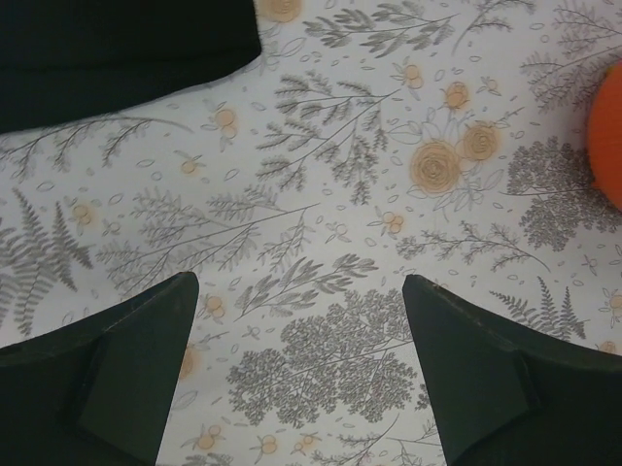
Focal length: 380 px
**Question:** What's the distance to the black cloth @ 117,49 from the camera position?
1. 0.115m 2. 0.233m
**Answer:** 2

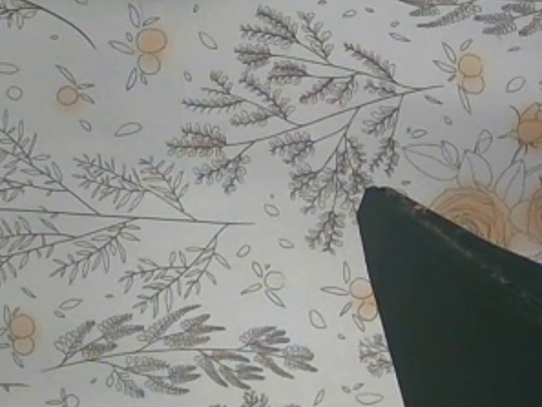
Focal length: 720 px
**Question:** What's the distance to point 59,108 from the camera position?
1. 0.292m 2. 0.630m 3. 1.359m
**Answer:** 1

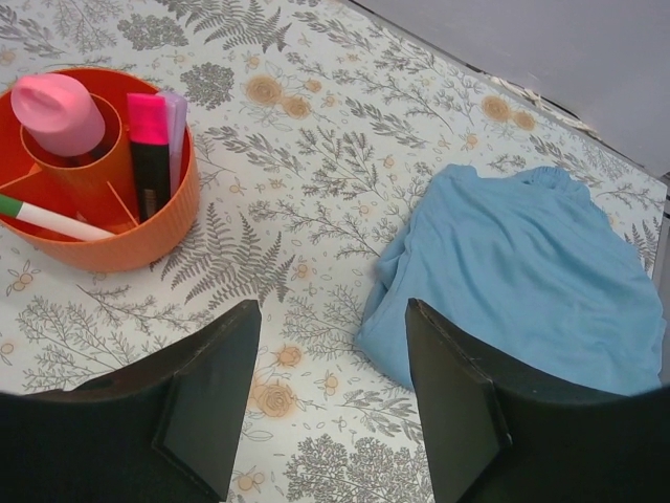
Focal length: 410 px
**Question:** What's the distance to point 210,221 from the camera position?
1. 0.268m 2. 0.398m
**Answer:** 2

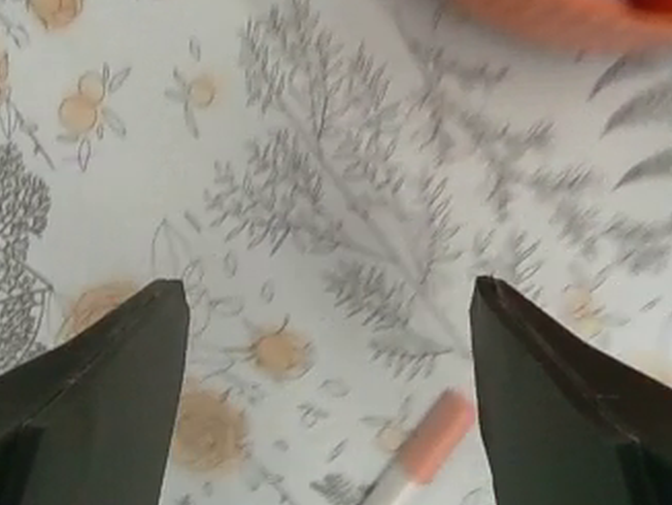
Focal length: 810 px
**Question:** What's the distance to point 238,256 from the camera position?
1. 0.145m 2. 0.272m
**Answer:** 2

